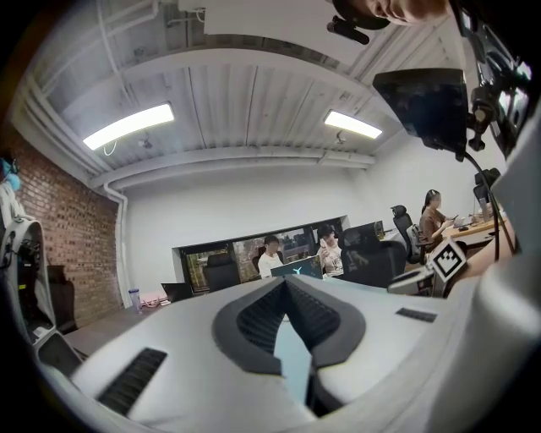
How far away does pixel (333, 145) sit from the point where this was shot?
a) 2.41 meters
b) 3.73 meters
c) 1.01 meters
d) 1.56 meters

a

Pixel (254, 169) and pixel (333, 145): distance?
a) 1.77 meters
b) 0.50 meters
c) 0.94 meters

a

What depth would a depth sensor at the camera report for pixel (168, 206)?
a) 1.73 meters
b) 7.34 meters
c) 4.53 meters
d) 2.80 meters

a

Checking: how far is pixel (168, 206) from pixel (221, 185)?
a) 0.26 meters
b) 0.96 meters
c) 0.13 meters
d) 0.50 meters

b

